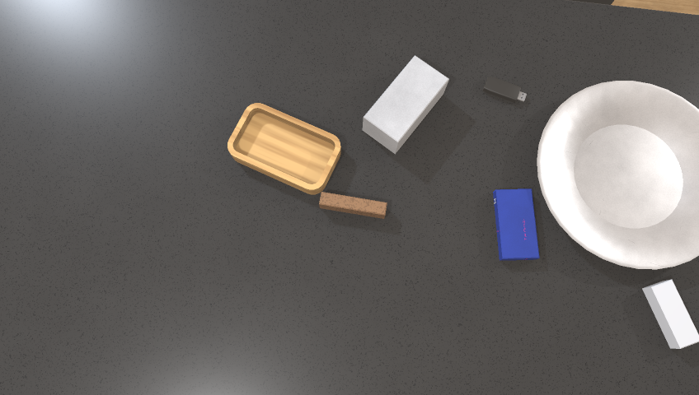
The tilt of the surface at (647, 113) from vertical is 67 degrees.
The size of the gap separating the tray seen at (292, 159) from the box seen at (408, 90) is 2.5 centimeters.
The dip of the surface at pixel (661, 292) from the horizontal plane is 0 degrees.
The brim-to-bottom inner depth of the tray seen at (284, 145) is 1.2 centimeters.
